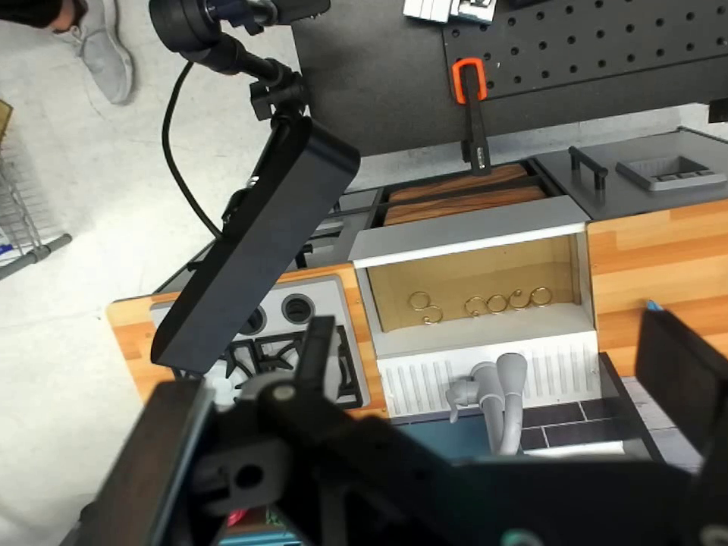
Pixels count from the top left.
[request] What's the distance from my viewpoint to the faucet located at (513, 387)?
[reply] It's 798mm away.
[request] How far does pixel (121, 438) lie from the point of view of this shot?
[reply] 1798mm, roughly.
[request] For this image, determine the depth of pixel (303, 76).
[reply] 563mm from the camera.
[request] Compare the depth of pixel (723, 240) and pixel (418, 208). Which is farther?
[reply] Pixel (418, 208), it's more distant.
